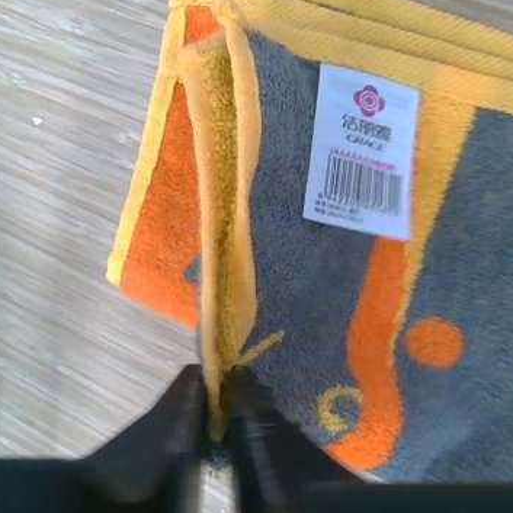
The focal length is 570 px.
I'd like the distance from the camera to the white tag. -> Around 0.169 metres
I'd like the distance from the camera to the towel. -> Around 0.178 metres
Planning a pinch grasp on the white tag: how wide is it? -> Around 0.030 metres
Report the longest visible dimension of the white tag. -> Around 0.046 metres
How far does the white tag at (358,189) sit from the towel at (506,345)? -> Around 0.068 metres
